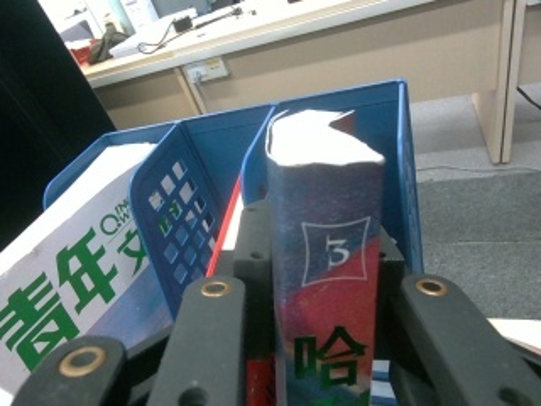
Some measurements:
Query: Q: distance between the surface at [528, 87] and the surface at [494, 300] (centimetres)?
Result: about 128.4cm
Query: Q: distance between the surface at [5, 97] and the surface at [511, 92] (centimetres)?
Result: about 178.8cm
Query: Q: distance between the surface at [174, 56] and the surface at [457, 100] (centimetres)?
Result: about 145.1cm
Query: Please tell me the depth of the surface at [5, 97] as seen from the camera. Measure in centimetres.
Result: about 126.8cm
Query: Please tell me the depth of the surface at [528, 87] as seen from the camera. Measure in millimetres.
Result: about 1806mm
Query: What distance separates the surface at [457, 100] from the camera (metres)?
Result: about 1.940m
